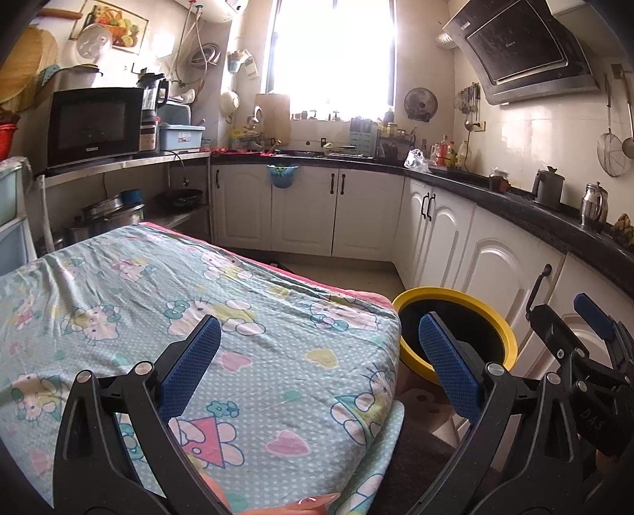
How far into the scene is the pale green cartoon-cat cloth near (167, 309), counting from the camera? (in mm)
About 290 millimeters.
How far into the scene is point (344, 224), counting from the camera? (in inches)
About 60.9 inches.
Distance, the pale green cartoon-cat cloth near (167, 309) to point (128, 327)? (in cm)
About 6.6 centimeters.
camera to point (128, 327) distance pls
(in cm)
About 24.2 centimeters.
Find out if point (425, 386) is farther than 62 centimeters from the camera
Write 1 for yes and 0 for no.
0
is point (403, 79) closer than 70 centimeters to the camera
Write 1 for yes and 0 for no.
0
